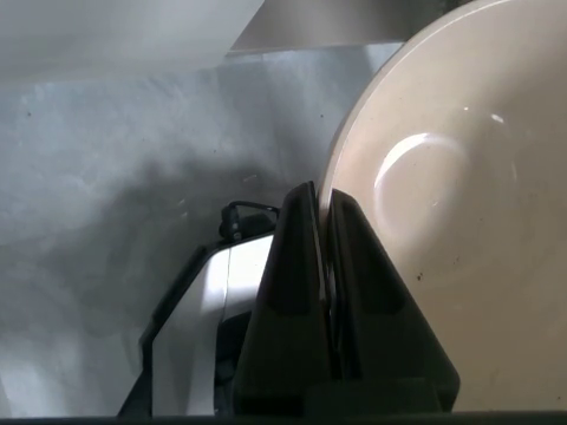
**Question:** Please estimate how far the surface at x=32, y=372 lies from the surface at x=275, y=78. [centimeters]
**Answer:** 69.6 cm.

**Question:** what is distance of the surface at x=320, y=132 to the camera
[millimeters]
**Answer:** 800 mm.

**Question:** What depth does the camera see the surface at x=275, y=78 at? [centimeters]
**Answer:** 75.1 cm.

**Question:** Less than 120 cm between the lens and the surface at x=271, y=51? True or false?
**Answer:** True.

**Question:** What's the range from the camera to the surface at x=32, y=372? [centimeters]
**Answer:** 67.3 cm.

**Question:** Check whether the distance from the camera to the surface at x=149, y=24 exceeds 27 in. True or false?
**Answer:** False.

